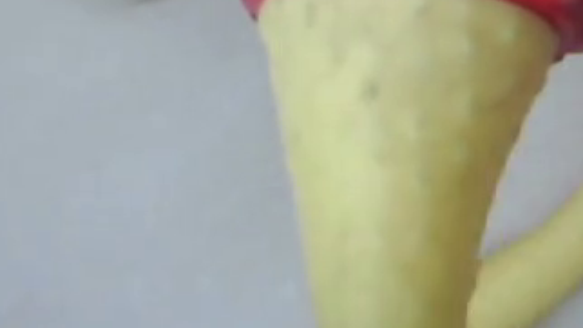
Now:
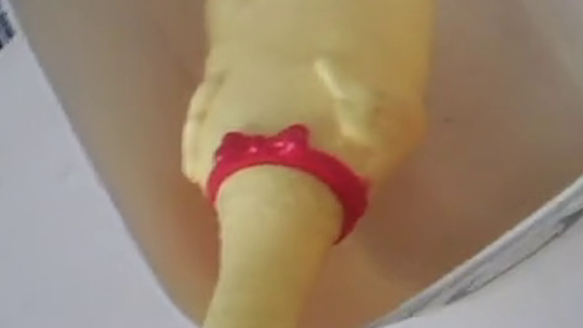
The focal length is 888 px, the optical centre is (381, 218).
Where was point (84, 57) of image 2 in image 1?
out of view
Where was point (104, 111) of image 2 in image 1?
out of view
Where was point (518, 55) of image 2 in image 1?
out of view
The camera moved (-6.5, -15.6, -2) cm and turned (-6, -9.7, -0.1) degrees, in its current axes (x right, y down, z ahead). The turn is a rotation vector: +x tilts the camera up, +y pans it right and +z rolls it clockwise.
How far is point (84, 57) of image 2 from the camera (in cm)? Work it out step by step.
Same point in image 1: out of view, so can't triangulate
Depth by eye ≈ 31.3 cm
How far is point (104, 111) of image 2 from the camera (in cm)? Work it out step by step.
Same point in image 1: out of view, so can't triangulate
Depth by eye ≈ 30.2 cm
